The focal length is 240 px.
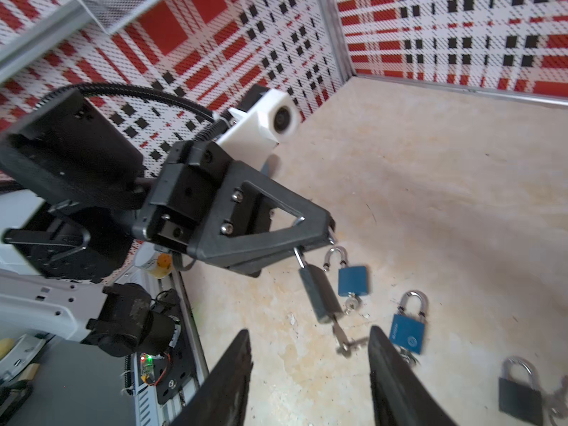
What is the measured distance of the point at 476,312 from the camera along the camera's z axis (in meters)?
0.272

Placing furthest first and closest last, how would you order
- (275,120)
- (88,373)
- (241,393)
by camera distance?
(88,373) > (275,120) > (241,393)

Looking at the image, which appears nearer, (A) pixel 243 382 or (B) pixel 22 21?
(A) pixel 243 382

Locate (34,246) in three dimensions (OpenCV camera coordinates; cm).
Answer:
(-20.6, 2.5, 22.0)

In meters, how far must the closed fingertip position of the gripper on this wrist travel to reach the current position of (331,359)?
0.277

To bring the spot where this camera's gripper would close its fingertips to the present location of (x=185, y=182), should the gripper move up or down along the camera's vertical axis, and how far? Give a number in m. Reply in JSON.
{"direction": "up", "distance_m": 0.066}

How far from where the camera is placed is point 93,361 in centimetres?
55.6

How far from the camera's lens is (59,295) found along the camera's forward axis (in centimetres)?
34.8

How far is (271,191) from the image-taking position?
0.155 metres

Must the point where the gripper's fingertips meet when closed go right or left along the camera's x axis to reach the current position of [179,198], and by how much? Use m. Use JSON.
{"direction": "left", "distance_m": 0.070}

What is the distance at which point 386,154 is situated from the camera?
484 millimetres

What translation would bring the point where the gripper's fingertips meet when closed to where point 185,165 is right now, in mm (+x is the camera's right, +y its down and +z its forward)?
(-67, -76, 56)

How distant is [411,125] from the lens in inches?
19.39

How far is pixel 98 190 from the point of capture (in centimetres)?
17.9

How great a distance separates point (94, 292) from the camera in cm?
37.5

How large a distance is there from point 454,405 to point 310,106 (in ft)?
2.491

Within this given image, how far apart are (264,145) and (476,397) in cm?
32.6

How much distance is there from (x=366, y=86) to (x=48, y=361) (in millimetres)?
1041

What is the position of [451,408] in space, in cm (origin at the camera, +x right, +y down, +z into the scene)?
(17.9, 19.6, 24.3)

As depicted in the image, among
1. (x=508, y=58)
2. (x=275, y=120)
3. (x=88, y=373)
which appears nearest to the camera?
(x=275, y=120)

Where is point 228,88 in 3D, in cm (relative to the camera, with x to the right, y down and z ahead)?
(-14.4, -30.9, 64.1)

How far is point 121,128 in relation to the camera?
572 mm

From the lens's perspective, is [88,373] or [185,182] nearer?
[185,182]

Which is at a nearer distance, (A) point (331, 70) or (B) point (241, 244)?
(B) point (241, 244)

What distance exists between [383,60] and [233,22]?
40.9 centimetres

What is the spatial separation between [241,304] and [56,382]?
46.8 cm

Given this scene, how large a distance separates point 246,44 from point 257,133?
54.2 cm
